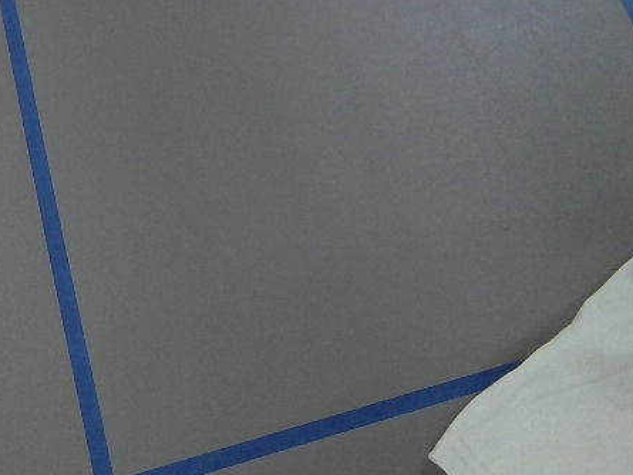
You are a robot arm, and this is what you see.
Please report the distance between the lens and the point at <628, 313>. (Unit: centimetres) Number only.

39.0

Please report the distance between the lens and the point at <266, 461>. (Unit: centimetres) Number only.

35.0

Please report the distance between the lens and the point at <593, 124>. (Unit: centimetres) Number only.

43.2

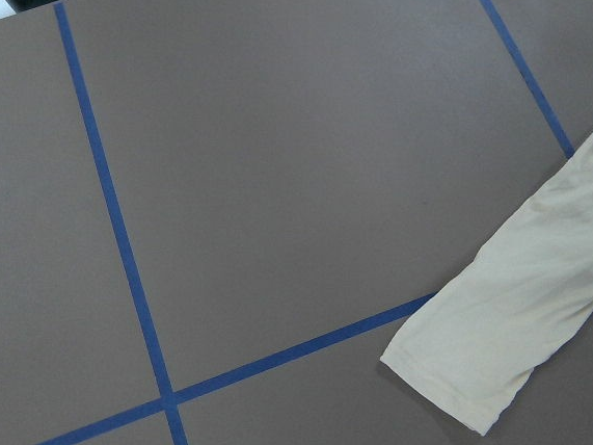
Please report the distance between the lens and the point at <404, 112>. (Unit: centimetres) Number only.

44.7

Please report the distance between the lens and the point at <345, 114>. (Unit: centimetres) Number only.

44.8

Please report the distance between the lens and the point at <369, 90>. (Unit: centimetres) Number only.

45.4

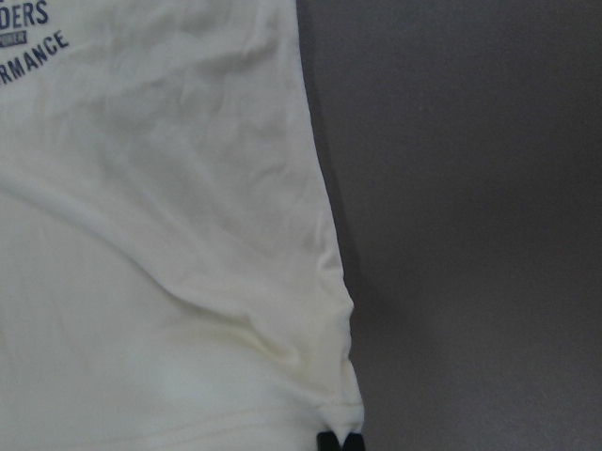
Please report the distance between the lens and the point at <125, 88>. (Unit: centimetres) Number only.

22.7

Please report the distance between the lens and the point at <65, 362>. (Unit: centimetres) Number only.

24.0

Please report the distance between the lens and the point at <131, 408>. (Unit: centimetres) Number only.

23.5

